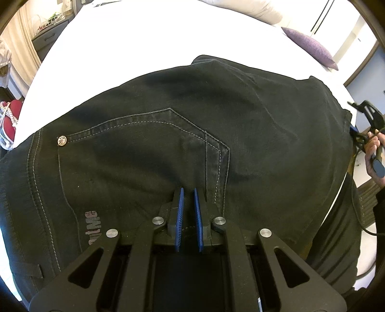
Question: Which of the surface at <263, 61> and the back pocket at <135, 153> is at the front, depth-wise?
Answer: the back pocket at <135, 153>

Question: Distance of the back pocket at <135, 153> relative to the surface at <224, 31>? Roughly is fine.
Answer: 552 millimetres

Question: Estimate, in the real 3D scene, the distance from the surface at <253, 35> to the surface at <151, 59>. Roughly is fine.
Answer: 519 millimetres

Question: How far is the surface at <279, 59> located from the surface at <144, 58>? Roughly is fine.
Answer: 458 millimetres

